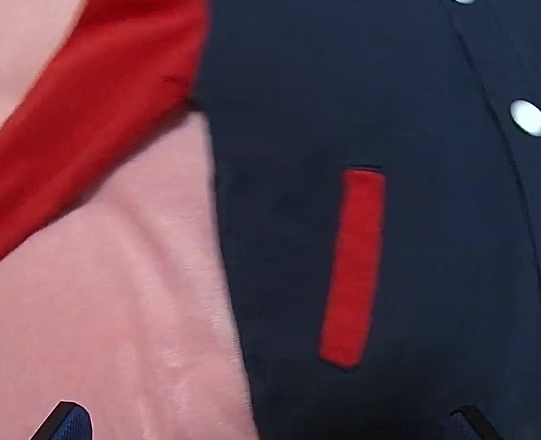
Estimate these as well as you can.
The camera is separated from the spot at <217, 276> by 19.8 cm.
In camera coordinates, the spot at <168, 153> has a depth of 21.6 cm.
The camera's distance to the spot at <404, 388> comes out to 16.4 cm.
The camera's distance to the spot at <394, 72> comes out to 19.8 cm.
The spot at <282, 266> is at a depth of 19.1 cm.
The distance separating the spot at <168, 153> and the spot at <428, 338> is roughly 15.4 cm.
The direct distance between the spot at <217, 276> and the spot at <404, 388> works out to 9.9 cm.
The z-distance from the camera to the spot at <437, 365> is 16.4 cm.
